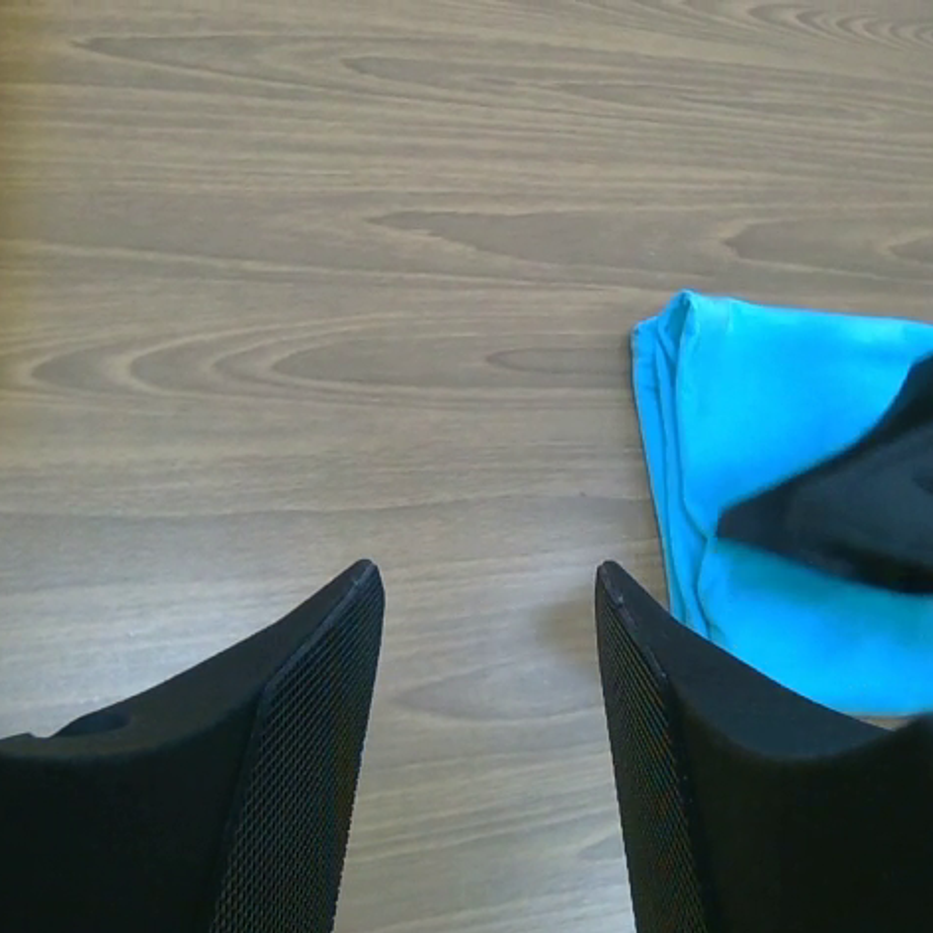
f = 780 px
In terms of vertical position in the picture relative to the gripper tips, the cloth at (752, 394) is further up.
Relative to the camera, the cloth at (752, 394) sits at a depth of 0.36 m.
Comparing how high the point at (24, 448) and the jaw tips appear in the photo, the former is higher.
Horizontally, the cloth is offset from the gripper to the right.
